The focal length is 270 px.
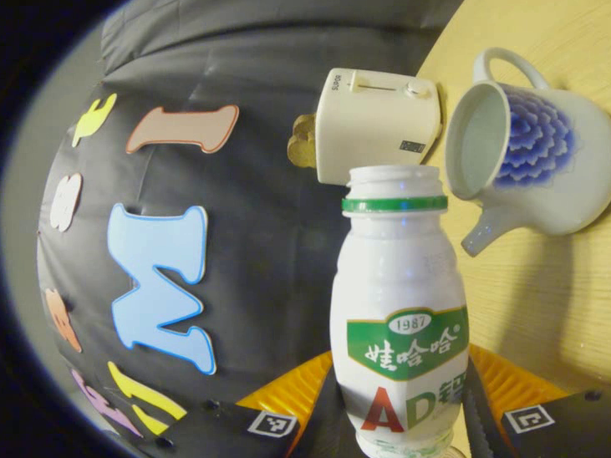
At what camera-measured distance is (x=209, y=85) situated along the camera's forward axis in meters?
0.564

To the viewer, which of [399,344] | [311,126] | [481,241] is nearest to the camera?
[399,344]

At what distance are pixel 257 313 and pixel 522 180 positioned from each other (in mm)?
487

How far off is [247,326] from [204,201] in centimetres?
28.0

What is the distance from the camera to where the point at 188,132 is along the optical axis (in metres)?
0.554

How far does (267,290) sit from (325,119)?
0.343 m

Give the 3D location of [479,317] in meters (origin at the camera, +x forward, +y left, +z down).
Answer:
(0.193, -0.148, 0.092)

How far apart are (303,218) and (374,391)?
1.424ft

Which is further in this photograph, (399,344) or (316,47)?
(316,47)

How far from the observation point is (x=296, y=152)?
43.5cm

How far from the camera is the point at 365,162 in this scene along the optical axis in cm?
39.2

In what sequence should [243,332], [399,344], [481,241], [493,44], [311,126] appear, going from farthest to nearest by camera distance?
[243,332]
[311,126]
[493,44]
[481,241]
[399,344]

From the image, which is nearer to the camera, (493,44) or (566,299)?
(566,299)

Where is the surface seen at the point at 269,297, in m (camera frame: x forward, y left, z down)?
(0.489, 0.073, 0.139)

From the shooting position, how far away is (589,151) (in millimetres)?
60

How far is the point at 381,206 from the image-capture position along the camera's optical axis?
8.4 centimetres

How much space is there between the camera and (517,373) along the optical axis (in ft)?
0.232

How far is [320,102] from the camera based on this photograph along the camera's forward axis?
1.029ft

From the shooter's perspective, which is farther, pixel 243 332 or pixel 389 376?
pixel 243 332

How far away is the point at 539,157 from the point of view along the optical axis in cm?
7.3

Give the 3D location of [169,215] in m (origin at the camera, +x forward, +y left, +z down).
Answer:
(0.518, 0.295, -0.032)

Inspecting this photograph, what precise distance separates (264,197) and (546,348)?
19.39 inches

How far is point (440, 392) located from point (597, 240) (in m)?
0.124
